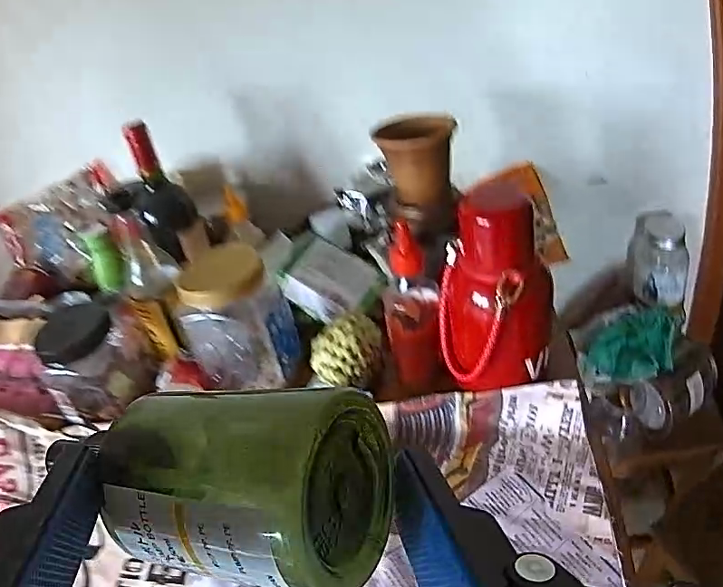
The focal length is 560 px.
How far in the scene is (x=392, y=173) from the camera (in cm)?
52.8

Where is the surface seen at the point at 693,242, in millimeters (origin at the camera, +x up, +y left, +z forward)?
(89, -565, 814)

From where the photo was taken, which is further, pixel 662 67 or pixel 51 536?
pixel 662 67

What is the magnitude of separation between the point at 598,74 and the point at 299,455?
0.748 m

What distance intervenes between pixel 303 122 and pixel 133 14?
27.5cm

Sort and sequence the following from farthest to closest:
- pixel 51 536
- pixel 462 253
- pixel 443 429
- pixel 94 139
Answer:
pixel 94 139
pixel 443 429
pixel 462 253
pixel 51 536

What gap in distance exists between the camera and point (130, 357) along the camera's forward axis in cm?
57.7

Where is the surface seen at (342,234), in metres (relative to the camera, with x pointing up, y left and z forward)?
(0.076, 0.023, 0.714)

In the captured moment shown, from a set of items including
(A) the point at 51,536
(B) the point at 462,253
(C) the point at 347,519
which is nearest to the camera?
(A) the point at 51,536

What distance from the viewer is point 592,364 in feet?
2.459

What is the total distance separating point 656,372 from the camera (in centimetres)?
69.5

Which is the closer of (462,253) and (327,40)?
(462,253)

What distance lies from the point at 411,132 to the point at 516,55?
10.21 inches

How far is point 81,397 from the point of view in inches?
20.29

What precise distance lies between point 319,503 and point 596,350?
2.429 feet

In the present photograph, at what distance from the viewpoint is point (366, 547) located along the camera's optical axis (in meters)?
0.109

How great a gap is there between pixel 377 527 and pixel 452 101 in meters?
0.679

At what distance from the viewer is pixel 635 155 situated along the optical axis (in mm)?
738

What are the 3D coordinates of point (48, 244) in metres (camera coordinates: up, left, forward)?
(0.083, 0.487, 0.776)

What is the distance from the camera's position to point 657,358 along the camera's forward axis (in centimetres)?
69.7

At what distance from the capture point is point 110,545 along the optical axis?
1.450ft

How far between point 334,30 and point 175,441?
65.6cm

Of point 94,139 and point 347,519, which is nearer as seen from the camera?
point 347,519
